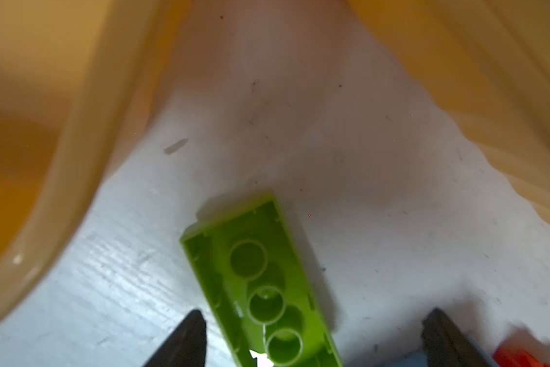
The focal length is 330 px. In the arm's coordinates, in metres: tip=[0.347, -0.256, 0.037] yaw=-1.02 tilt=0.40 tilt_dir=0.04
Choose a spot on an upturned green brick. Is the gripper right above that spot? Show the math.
Upturned green brick: pixel (262, 303)
Where the gripper would land: (298, 287)
Gap right in the picture ≈ -0.013 m
Gap up in the picture ≈ -0.005 m
Picture right, in the arm's axes = (cos(yaw), sin(yaw)) = (cos(-1.02), sin(-1.02)) = (0.523, -0.852)
Picture up, in the arm's axes = (-sin(yaw), cos(yaw)) = (0.852, 0.523)
Move = gap right × picture right + gap up × picture up = -0.013 × (0.523, -0.852) + (-0.005) × (0.852, 0.523) = (-0.011, 0.008) m
New position = tip + move = (0.347, -0.256) + (-0.011, 0.008) = (0.336, -0.248) m
Length of the move = √((-0.011)² + 0.008²) = 0.014 m
Lined up (within 0.02 m)? 0.014 < 0.02, so yes
